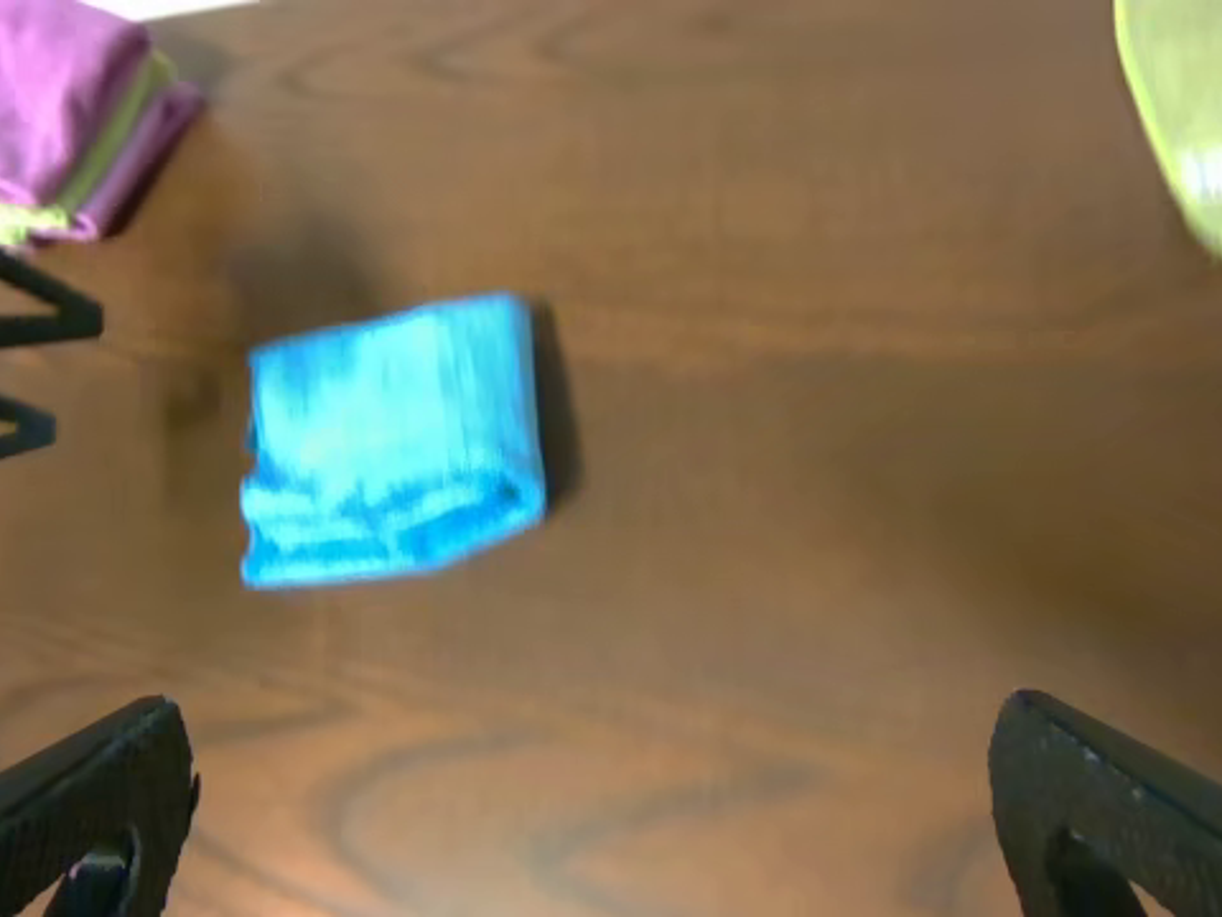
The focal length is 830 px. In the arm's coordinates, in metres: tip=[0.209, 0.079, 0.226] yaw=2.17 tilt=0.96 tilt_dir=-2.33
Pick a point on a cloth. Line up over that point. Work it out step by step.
Cloth: at (395, 482)
Going straight down, the gripper lands at: (767, 857)
Gap right in the picture ≈ -0.143 m
Gap up in the picture ≈ 0.149 m
Picture right, in the arm's axes = (cos(yaw), sin(yaw)) = (cos(2.17), sin(2.17)) = (-0.564, 0.826)
Picture up, in the arm's axes = (-sin(yaw), cos(yaw)) = (-0.826, -0.564)
Move = gap right × picture right + gap up × picture up = -0.143 × (-0.564, 0.826) + 0.149 × (-0.826, -0.564) = (-0.042, -0.202) m
Target = tip + move = (0.209, 0.079) + (-0.042, -0.202) = (0.167, -0.123) m
Distance to move = √((-0.042)² + (-0.202)²) = 0.206 m
Already lined up (within 0.02 m)? 0.206 ≥ 0.02, so no
